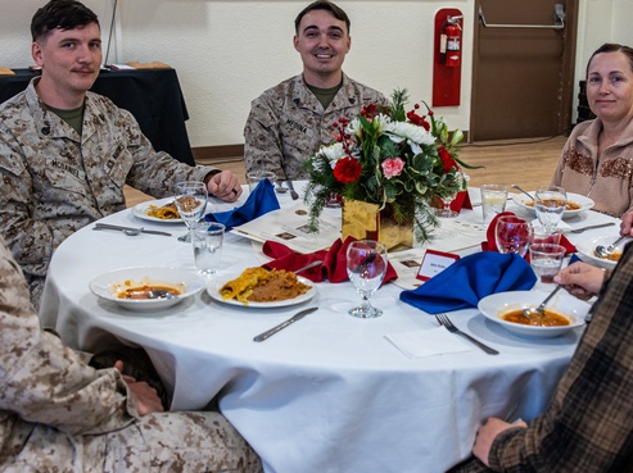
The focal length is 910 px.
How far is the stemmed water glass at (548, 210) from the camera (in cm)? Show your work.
Endpoints: (550, 187), (550, 234)
True size ≈ 11.6 cm
Size in the image = 234 − 187 = 47 px
Depth = focal length × true size ÷ size in the image = 910 × 11.6 ÷ 47 = 224.6 cm
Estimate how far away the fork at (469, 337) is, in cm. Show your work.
Endpoints: (435, 314), (493, 355)
True size ≈ 13.8 cm
Size in the image = √((493 − 435)² + (355 − 314)²) = 71 px
Depth = focal length × true size ÷ size in the image = 910 × 13.8 ÷ 71 = 176.9 cm
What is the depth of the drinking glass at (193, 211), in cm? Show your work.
Endpoints: (192, 180), (187, 241)
True size ≈ 14.6 cm
Size in the image = √((192 − 187)² + (241 − 180)²) = 61 px
Depth = focal length × true size ÷ size in the image = 910 × 14.6 ÷ 61 = 217.8 cm
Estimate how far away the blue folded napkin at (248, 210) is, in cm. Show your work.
Endpoints: (207, 221), (271, 180)
True size ≈ 21.3 cm
Size in the image = √((271 − 207)² + (221 − 180)²) = 76 px
Depth = focal length × true size ÷ size in the image = 910 × 21.3 ÷ 76 = 255.0 cm
